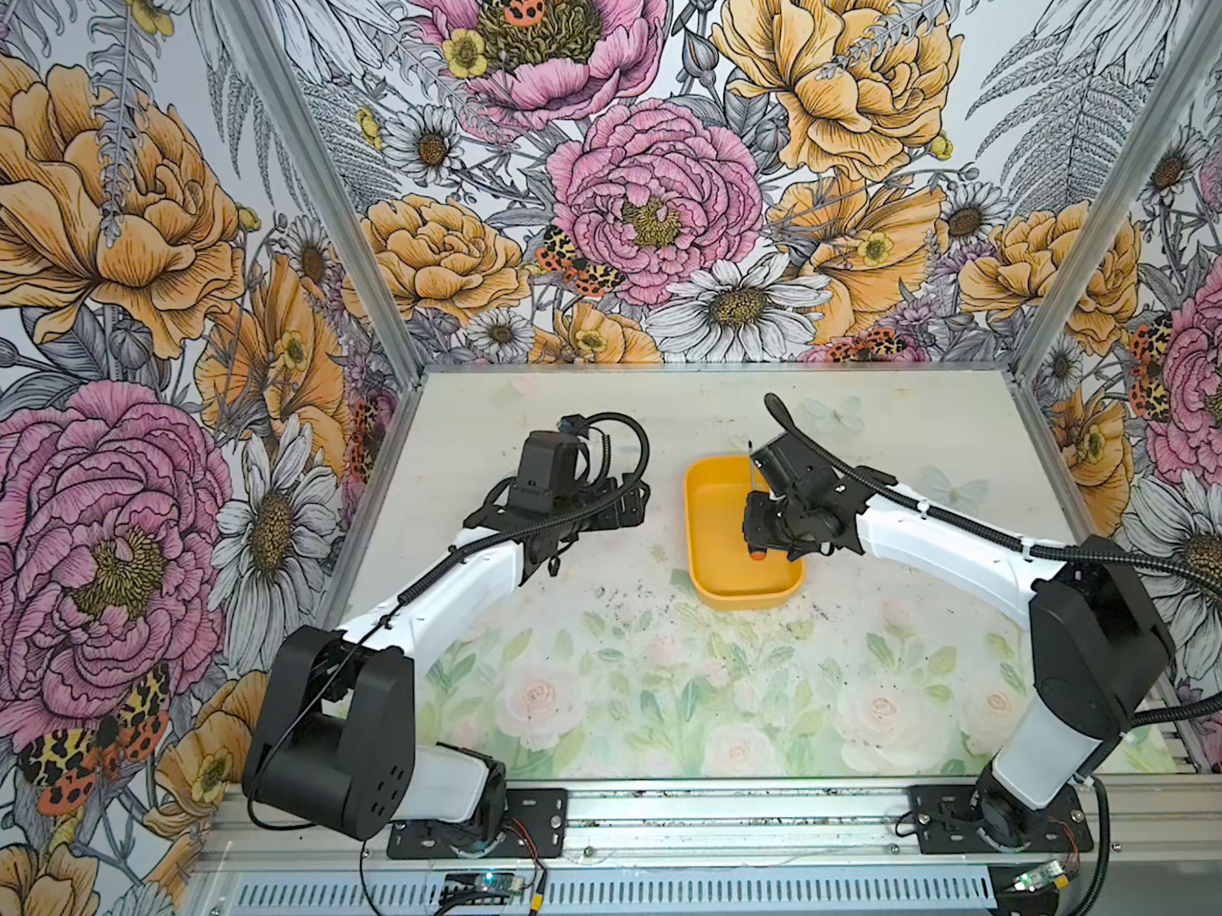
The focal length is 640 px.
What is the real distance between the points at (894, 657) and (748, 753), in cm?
24.0
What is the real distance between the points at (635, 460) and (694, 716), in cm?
42.6
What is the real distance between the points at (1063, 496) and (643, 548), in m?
0.71
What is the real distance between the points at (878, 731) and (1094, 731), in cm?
38.5
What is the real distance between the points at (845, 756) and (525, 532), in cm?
50.4
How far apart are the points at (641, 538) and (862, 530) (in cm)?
45.8
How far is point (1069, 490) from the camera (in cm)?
111.9
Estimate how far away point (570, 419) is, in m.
0.82
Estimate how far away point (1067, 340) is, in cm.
115.4
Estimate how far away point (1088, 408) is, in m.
1.09
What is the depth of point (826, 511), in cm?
64.7
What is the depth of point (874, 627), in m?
0.91
